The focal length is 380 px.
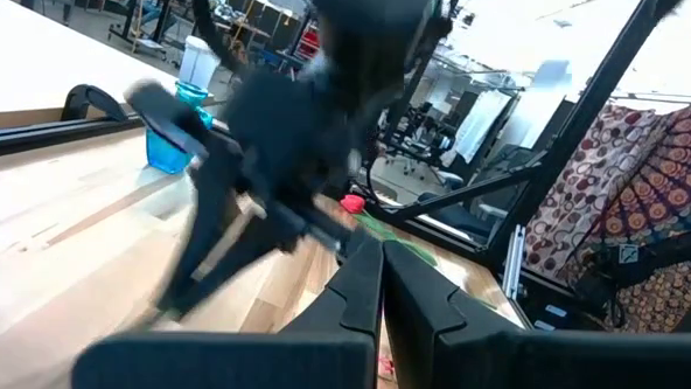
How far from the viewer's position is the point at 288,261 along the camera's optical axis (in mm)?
478

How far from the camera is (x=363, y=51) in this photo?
0.182 m

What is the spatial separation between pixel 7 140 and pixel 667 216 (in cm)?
280.2

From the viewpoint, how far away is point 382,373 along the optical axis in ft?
1.198

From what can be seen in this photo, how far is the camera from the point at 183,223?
1.485 ft

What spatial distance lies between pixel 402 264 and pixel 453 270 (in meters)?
0.641

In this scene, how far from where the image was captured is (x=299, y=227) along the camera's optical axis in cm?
21.7

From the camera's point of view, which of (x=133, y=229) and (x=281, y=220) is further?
(x=133, y=229)

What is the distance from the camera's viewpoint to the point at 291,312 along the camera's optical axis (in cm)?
39.1

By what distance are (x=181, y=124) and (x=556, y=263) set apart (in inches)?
122.34

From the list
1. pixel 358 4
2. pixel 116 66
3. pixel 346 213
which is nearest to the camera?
pixel 358 4

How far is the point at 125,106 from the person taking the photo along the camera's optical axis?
74.5 cm

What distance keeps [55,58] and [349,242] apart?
917mm

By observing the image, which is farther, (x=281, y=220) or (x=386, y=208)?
(x=386, y=208)

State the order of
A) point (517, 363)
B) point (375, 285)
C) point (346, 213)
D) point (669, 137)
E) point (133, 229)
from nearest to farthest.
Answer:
point (517, 363), point (375, 285), point (133, 229), point (346, 213), point (669, 137)

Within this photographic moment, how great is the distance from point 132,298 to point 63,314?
0.050 metres

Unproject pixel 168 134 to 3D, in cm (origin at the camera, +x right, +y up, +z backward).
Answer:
(-9.9, 3.3, -21.2)

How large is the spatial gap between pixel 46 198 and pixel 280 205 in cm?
31.8

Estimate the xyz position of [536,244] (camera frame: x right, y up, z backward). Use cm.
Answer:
(161.8, -42.6, -317.5)

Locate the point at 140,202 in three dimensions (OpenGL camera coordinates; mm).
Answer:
(-245, -10, -453)

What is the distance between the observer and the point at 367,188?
0.785 m

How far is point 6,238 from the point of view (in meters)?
0.317
